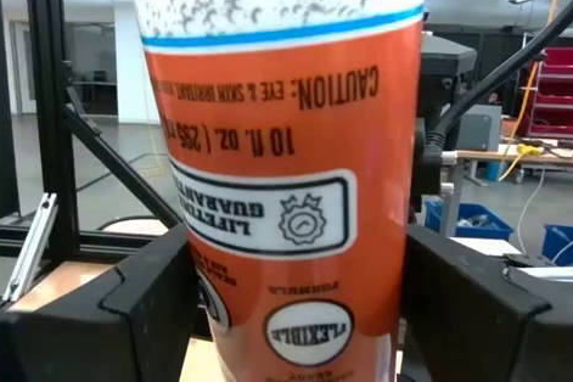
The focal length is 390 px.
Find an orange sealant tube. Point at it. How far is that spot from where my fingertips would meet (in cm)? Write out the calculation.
Where the fingertips would meet: at (295, 232), depth ≈ 10.9 cm
Orange sealant tube: at (281, 23), depth ≈ 5.5 cm
Ahead = object depth - fingertip depth = 5.5 - 10.9 = -5.4 cm
Right of the fingertips ≈ -0.7 cm
Down from the fingertips ≈ -3.8 cm
Total distance = sqrt(ahead^2 + right^2 + down^2) = sqrt((-5.4)^2 + (-0.7)^2 + (-3.8)^2) = 6.6 cm
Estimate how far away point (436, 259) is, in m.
0.08
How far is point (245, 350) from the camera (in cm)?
8.4
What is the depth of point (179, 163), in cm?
7.3
